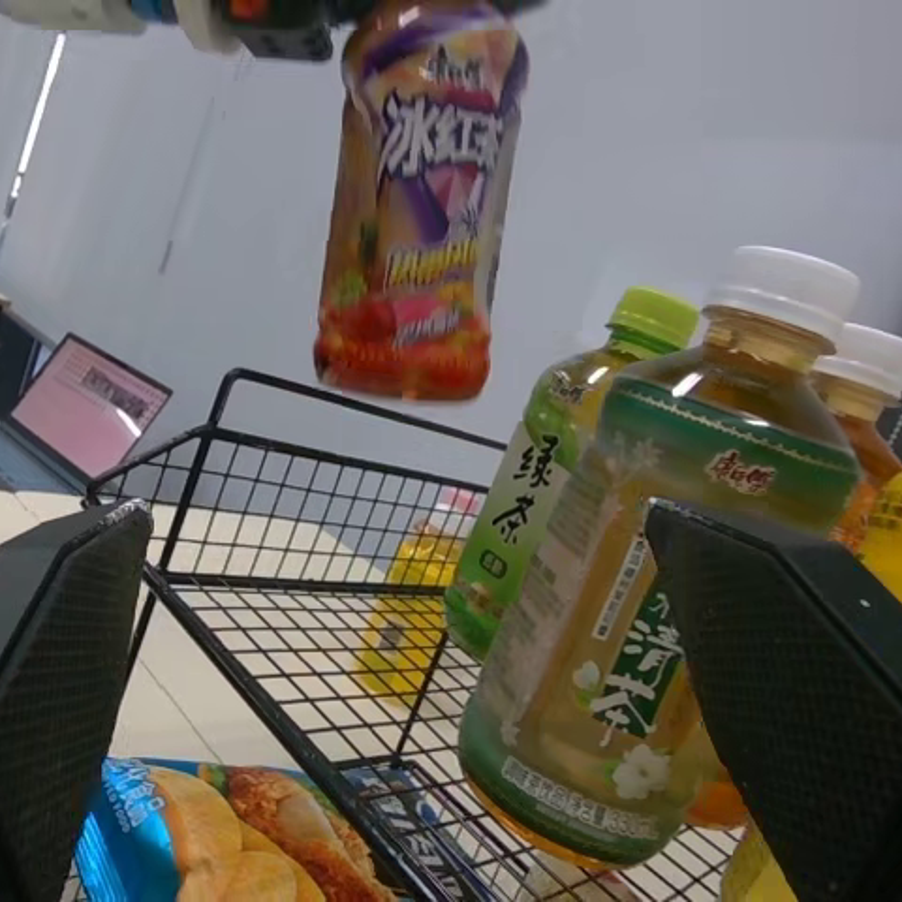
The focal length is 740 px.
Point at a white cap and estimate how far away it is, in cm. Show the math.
Location: (887, 356)
Edge pixels: (858, 381), (877, 330)
Span in the image = sqrt((877 - 858)**2 + (381 - 330)**2) = 54 px
True span ~ 1.8 cm
Depth = focal length * true span / span in the image = 740 * 1.8 / 54 = 24.7 cm
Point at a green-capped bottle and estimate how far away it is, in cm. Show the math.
Location: (653, 324)
Edge pixels: (448, 614), (658, 291)
Span in the image = sqrt((658 - 448)**2 + (614 - 291)**2) = 385 px
True span ~ 15.1 cm
Depth = focal length * true span / span in the image = 740 * 15.1 / 385 = 29.0 cm
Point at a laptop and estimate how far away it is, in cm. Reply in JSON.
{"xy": [89, 404], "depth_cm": 126.1}
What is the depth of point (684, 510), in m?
0.10
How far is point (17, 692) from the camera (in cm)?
6.3
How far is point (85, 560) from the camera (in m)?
0.08
